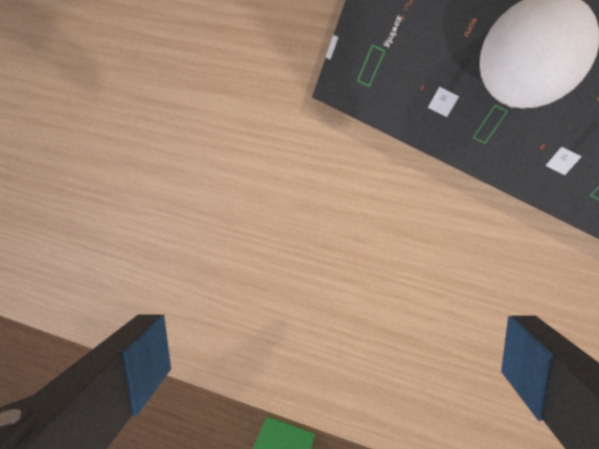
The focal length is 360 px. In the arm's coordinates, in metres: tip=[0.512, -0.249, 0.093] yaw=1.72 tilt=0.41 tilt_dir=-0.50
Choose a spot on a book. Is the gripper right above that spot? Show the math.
Book: pixel (521, 152)
Going straight down, the gripper lands at: (389, 177)
Error right in the image ≈ 0.070 m
Error up in the image ≈ 0.026 m
Image right, in the arm's axes = (cos(yaw), sin(yaw)) = (cos(1.72), sin(1.72)) = (-0.149, 0.989)
Image up, in the arm's axes = (-sin(yaw), cos(yaw)) = (-0.989, -0.149)
Move = error right × image right + error up × image up = 0.070 × (-0.149, 0.989) + 0.026 × (-0.989, -0.149) = (-0.036, 0.065) m
New position = tip + move = (0.512, -0.249) + (-0.036, 0.065) = (0.476, -0.184) m
Distance to move = √((-0.036)² + 0.065²) = 0.074 m
Lined up (within 0.02 m)? 0.074 ≥ 0.02, so no
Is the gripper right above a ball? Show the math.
Ball: pixel (539, 50)
Going straight down, the gripper lands at: (389, 177)
Error right in the image ≈ 0.056 m
Error up in the image ≈ 0.078 m
Image right, in the arm's axes = (cos(yaw), sin(yaw)) = (cos(1.72), sin(1.72)) = (-0.149, 0.989)
Image up, in the arm's axes = (-sin(yaw), cos(yaw)) = (-0.989, -0.149)
Move = error right × image right + error up × image up = 0.056 × (-0.149, 0.989) + 0.078 × (-0.989, -0.149) = (-0.085, 0.044) m
New position = tip + move = (0.512, -0.249) + (-0.085, 0.044) = (0.427, -0.205) m
Distance to move = √((-0.085)² + 0.044²) = 0.096 m
Lined up (within 0.02 m)? 0.096 ≥ 0.02, so no
